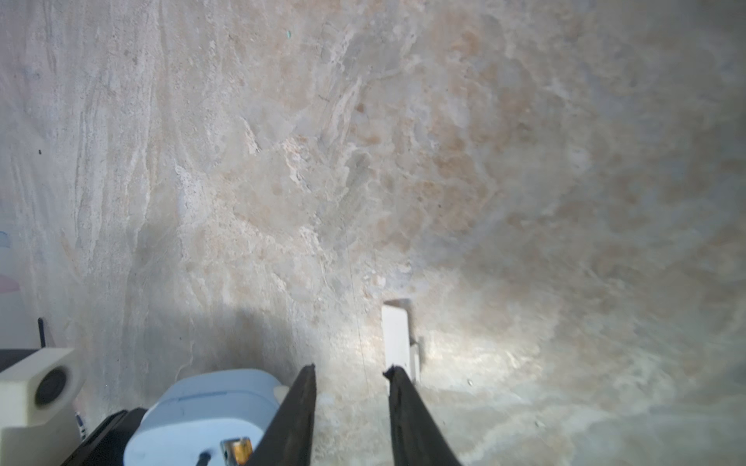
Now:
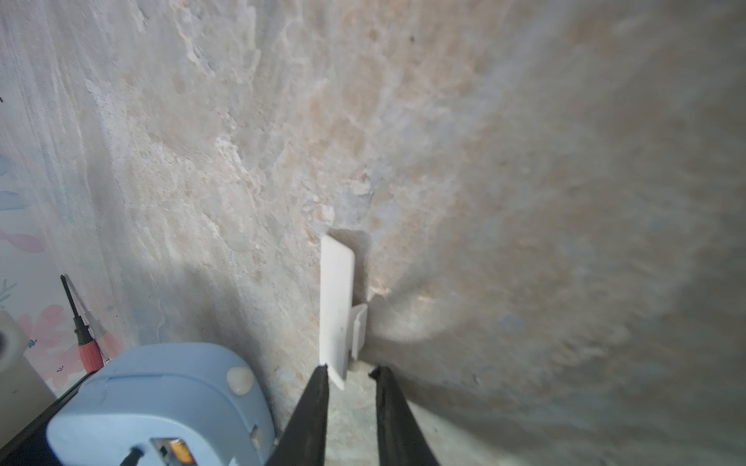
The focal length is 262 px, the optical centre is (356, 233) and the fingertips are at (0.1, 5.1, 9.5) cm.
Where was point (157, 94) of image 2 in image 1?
[253, 191]
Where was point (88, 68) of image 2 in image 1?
[183, 160]
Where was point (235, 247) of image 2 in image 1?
[298, 299]
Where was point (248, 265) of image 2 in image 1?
[307, 312]
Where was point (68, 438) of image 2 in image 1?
[145, 451]
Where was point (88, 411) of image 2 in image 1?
[170, 422]
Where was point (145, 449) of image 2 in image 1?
[213, 453]
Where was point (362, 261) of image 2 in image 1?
[410, 315]
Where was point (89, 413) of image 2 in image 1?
[172, 423]
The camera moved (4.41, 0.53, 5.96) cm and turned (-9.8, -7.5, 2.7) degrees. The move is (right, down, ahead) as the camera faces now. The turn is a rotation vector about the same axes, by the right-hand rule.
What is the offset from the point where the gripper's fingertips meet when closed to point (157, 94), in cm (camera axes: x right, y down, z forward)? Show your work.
Match in image 1: (253, 191)
Lens distortion: small
With the camera's turn undone = (253, 191) rotated by (9.8, 7.5, -2.7) degrees = (285, 150)
Parallax in x = 285 - 157 = 128 px
Pixels from centre = 285 - 356 = -71 px
Depth = (focal length * move right - pixels from centre * move ahead) / parallax = (262 * 4.41 - (-71) * 5.96) / 128 = (1155.42 - (-423.16)) / 128 = 1578.58 / 128 = 12.3 cm
Right of the camera ~ -9.4 cm
Down from the camera ~ -6.1 cm
Offset = (right, down, depth) - fingertips = (-9.4, -6.1, 12.3) - (0.1, 5.1, 9.5) = (-9.5, -11.2, 2.8) cm
Between the fingers? no
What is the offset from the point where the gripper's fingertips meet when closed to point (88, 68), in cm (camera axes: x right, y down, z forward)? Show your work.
Match in image 1: (183, 160)
Lens distortion: small
With the camera's turn undone = (183, 160) rotated by (9.8, 7.5, -2.7) degrees = (216, 124)
Parallax in x = 216 - 88 = 128 px
Pixels from centre = 216 - 356 = -140 px
Depth = (focal length * move right - pixels from centre * move ahead) / parallax = (262 * 4.41 - (-140) * 5.96) / 128 = (1155.42 - (-834.4)) / 128 = 1989.82 / 128 = 15.5 cm
Right of the camera ~ -16.0 cm
Down from the camera ~ -9.2 cm
Offset = (right, down, depth) - fingertips = (-16.0, -9.2, 15.5) - (0.1, 5.1, 9.5) = (-16.1, -14.3, 6.0) cm
Between the fingers? no
